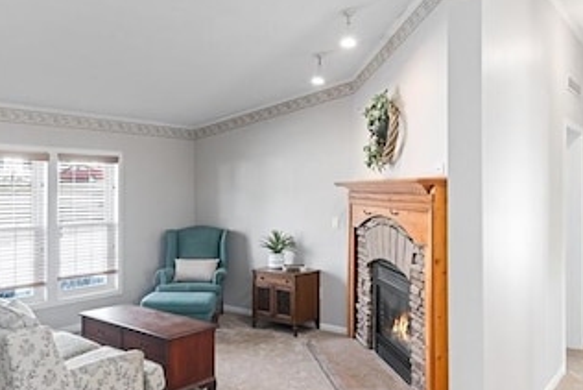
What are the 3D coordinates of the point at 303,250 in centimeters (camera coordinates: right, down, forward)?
(11, 59, 641)

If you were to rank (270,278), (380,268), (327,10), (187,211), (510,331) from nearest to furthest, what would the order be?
(510,331) → (327,10) → (380,268) → (270,278) → (187,211)

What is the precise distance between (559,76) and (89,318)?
392cm

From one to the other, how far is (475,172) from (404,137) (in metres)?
1.61

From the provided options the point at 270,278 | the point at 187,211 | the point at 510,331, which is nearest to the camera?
the point at 510,331

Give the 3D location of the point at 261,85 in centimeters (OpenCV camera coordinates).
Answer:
(-31, -108, 592)

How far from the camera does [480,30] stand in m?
2.99

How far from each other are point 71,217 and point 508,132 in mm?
4332

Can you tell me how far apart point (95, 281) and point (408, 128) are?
3669 millimetres

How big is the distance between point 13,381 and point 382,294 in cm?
312

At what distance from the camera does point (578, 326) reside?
18.1 feet

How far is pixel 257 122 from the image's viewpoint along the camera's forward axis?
267 inches

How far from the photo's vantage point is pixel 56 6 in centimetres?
354

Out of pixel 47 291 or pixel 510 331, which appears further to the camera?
pixel 47 291

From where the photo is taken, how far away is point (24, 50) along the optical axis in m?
4.13

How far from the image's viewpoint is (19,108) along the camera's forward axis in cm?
533

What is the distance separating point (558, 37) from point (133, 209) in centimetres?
439

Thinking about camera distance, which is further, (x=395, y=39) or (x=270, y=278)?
(x=270, y=278)

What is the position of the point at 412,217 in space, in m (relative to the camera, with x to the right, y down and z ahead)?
(0.78, 0.14, 3.98)

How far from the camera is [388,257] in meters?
4.67

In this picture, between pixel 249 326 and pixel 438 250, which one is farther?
pixel 249 326

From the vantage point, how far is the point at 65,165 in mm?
5881

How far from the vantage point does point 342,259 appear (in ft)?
19.9
